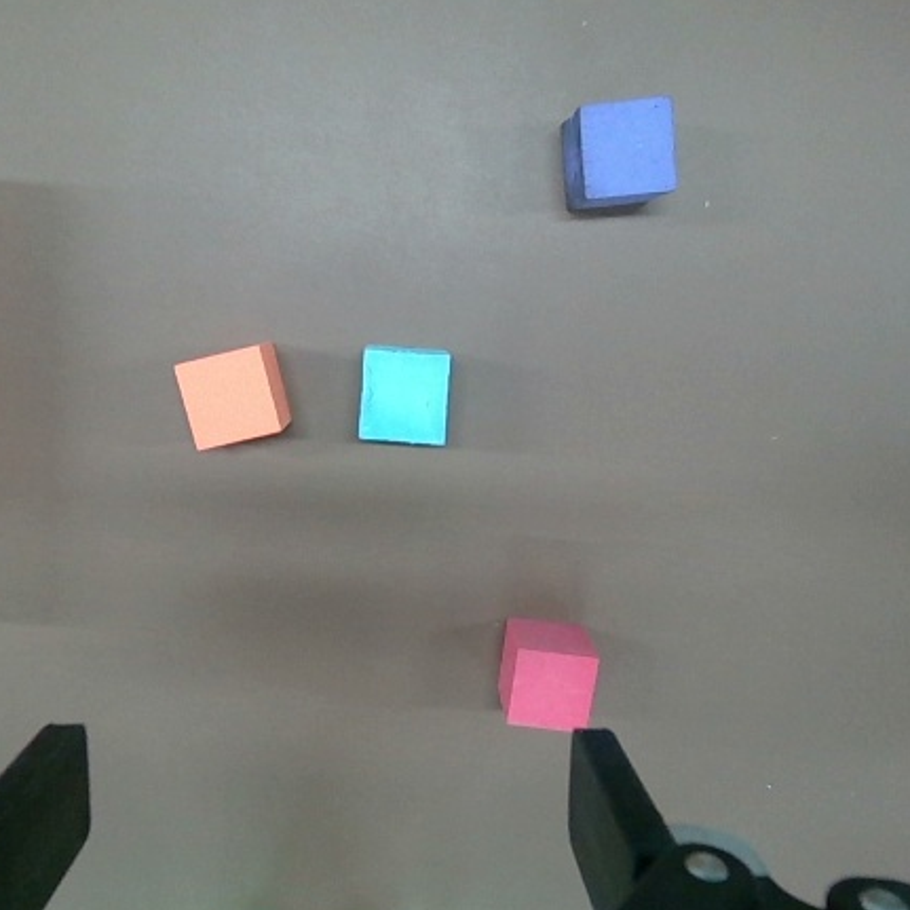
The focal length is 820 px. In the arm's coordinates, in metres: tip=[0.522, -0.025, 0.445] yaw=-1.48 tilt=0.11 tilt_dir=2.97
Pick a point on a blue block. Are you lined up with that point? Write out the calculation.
Blue block: pixel (404, 402)
Going straight down, the gripper lands at: (386, 418)
Error right in the image ~ 0.013 m
Error up in the image ~ 0.011 m
Image right, in the arm's axes = (cos(yaw), sin(yaw)) = (cos(-1.48), sin(-1.48)) = (0.091, -0.996)
Image up, in the arm's axes = (-sin(yaw), cos(yaw)) = (0.996, 0.091)
Move = error right * image right + error up * image up = 0.013 * (0.091, -0.996) + 0.011 * (0.996, 0.091) = (0.012, -0.012) m
Goal = tip + move = (0.522, -0.025) + (0.012, -0.012) = (0.534, -0.037) m
Length of the move = sqrt(0.012**2 + (-0.012)**2) = 0.017 m
Lined up (within 0.02 m)? 0.017 < 0.02, so yes
